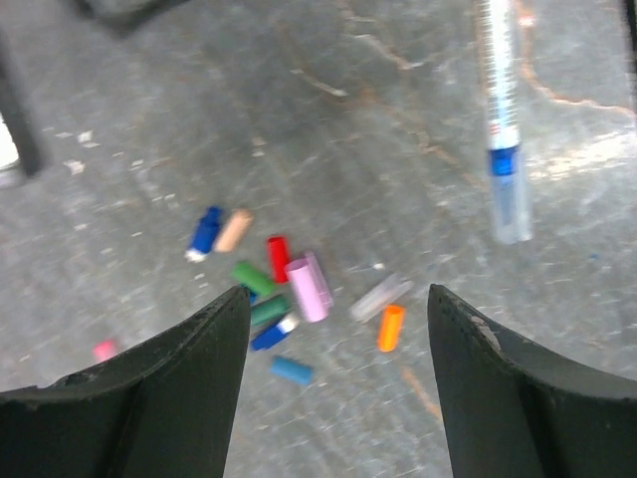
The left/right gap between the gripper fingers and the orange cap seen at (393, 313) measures 3.5 cm to the right.
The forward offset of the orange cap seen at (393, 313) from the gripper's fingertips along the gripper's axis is 6.1 cm.
